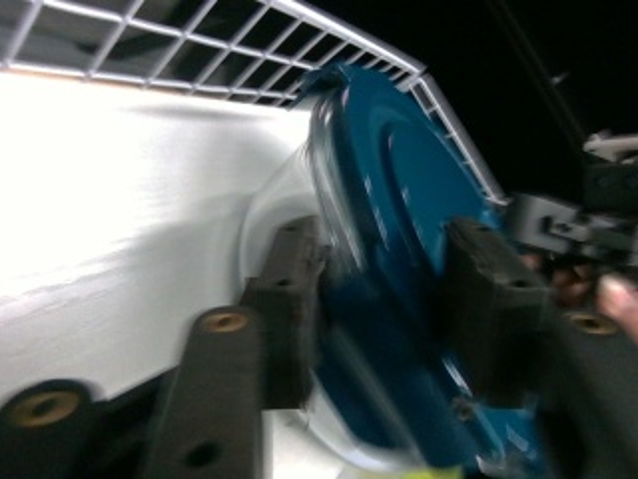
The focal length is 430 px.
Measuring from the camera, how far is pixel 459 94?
113.6 centimetres

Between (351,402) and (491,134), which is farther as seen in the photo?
(491,134)

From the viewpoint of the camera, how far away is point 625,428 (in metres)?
0.05

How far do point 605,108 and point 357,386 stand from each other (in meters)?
1.15

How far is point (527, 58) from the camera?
3.438ft

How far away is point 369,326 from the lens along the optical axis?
0.327 ft

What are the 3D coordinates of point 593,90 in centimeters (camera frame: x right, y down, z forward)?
(65.1, -35.3, 98.9)

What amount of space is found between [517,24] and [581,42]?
156 millimetres

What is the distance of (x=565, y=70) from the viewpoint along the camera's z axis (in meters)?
1.01

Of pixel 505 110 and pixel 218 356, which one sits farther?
pixel 505 110

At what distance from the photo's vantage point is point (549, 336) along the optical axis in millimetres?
70

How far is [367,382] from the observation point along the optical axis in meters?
0.11

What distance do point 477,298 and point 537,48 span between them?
118.3 centimetres

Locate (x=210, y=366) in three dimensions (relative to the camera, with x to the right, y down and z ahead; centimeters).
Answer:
(-1.5, 1.8, 6.2)

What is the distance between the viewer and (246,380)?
0.06m

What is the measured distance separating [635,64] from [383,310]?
1.17 meters

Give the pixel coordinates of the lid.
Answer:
[387,188]

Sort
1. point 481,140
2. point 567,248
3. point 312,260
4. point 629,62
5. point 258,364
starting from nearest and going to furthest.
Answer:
1. point 258,364
2. point 312,260
3. point 567,248
4. point 629,62
5. point 481,140
